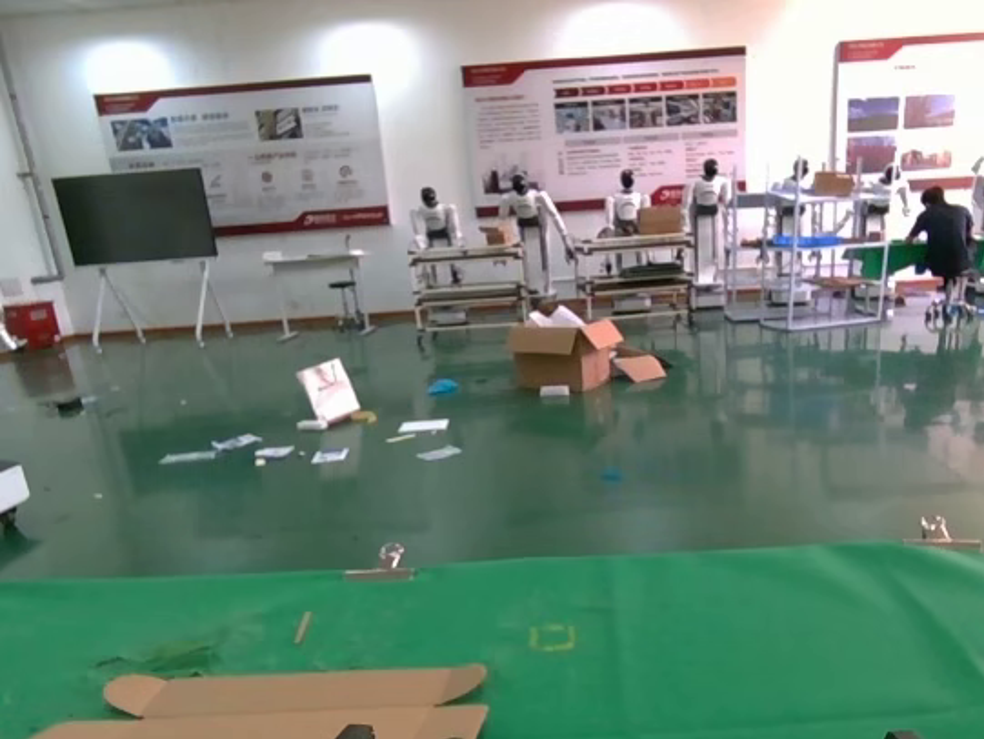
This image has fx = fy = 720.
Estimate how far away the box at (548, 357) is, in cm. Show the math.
Actual size ~ 61.8 cm
Edges: (514, 359), (610, 355)
Apparent size = sqrt((610 - 514)**2 + (359 - 355)**2) = 96 px
Depth = focal length * actual size / apparent size = 720 * 61.8 / 96 = 463.5 cm
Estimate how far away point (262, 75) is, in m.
5.939
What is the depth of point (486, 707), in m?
0.515
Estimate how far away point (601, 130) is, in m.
6.311
